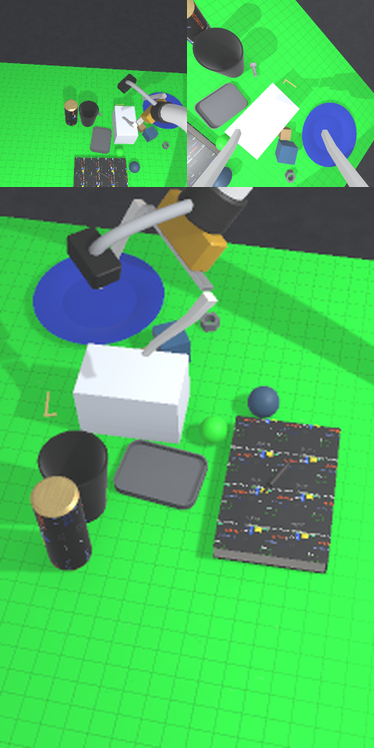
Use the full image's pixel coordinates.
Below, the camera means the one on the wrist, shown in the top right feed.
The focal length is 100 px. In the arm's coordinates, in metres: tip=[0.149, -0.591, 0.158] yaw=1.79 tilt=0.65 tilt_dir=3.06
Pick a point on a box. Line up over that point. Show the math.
Box: pixel (263, 120)
Spot straight below the gripper: (272, 120)
Error right in the image ~ -0.018 m
Error up in the image ~ 0.000 m
Image right, in the arm's axes = (cos(yaw), sin(yaw)) = (cos(1.79), sin(1.79)) = (-0.217, 0.976)
Image up, in the arm's axes = (-sin(yaw), cos(yaw)) = (-0.976, -0.217)
Move = error right * image right + error up * image up = -0.018 * (-0.217, 0.976) + 0.000 * (-0.976, -0.217) = (0.004, -0.018) m
Goal = tip + move = (0.149, -0.591) + (0.004, -0.018) = (0.153, -0.609) m
Distance to move = sqrt(0.004**2 + (-0.018)**2) = 0.018 m
Lined up before the move (within 0.02 m)? 0.018 < 0.02, so yes
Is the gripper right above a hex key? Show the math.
Hex key: pixel (289, 82)
Spot straight below the gripper: (272, 120)
Error right in the image ~ 0.061 m
Error up in the image ~ 0.098 m
Image right, in the arm's axes = (cos(yaw), sin(yaw)) = (cos(1.79), sin(1.79)) = (-0.217, 0.976)
Image up, in the arm's axes = (-sin(yaw), cos(yaw)) = (-0.976, -0.217)
Move = error right * image right + error up * image up = 0.061 * (-0.217, 0.976) + 0.098 * (-0.976, -0.217) = (-0.109, 0.038) m
Goal = tip + move = (0.149, -0.591) + (-0.109, 0.038) = (0.040, -0.553) m
Distance to move = sqrt((-0.109)**2 + 0.038**2) = 0.115 m
Lined up (within 0.02 m)? 0.115 >= 0.02, so no
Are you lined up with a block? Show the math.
Block: pixel (286, 152)
Spot straight below the gripper: (272, 120)
Error right in the image ~ 0.041 m
Error up in the image ~ -0.088 m
Image right, in the arm's axes = (cos(yaw), sin(yaw)) = (cos(1.79), sin(1.79)) = (-0.217, 0.976)
Image up, in the arm's axes = (-sin(yaw), cos(yaw)) = (-0.976, -0.217)
Move = error right * image right + error up * image up = 0.041 * (-0.217, 0.976) + (-0.088) * (-0.976, -0.217) = (0.077, 0.059) m
Goal = tip + move = (0.149, -0.591) + (0.077, 0.059) = (0.226, -0.532) m
Distance to move = sqrt(0.077**2 + 0.059**2) = 0.097 m
Lined up (within 0.02 m)? 0.097 >= 0.02, so no
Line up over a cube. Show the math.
Cube: pixel (285, 134)
Spot straight below the gripper: (272, 120)
Error right in the image ~ 0.043 m
Error up in the image ~ -0.047 m
Image right, in the arm's axes = (cos(yaw), sin(yaw)) = (cos(1.79), sin(1.79)) = (-0.217, 0.976)
Image up, in the arm's axes = (-sin(yaw), cos(yaw)) = (-0.976, -0.217)
Move = error right * image right + error up * image up = 0.043 * (-0.217, 0.976) + (-0.047) * (-0.976, -0.217) = (0.037, 0.052) m
Goal = tip + move = (0.149, -0.591) + (0.037, 0.052) = (0.186, -0.539) m
Distance to move = sqrt(0.037**2 + 0.052**2) = 0.064 m
Lined up before the move (within 0.02 m)? 0.064 >= 0.02, so no
